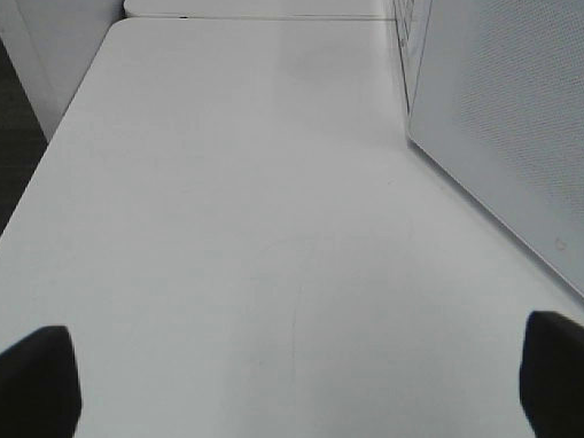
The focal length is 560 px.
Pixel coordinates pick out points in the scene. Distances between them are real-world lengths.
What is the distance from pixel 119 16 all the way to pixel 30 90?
0.194m

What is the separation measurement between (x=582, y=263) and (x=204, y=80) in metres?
0.406

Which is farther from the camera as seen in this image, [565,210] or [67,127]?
[67,127]

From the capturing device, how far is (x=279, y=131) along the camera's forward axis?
0.553 metres

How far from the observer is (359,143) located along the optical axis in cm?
54.1

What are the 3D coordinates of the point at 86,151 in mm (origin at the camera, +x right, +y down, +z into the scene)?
(-194, -64, 537)

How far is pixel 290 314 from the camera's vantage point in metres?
0.416

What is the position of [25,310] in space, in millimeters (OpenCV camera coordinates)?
(-196, 67, 423)

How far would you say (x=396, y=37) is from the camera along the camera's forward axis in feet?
2.166

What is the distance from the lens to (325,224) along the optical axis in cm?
47.4

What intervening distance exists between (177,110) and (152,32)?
0.511 ft

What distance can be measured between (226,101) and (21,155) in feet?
3.780

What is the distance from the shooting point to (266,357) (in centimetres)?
39.4

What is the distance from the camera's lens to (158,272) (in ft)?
1.455

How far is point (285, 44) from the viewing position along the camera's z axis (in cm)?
65.5

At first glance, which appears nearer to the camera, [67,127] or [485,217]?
[485,217]

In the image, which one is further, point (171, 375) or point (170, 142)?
point (170, 142)
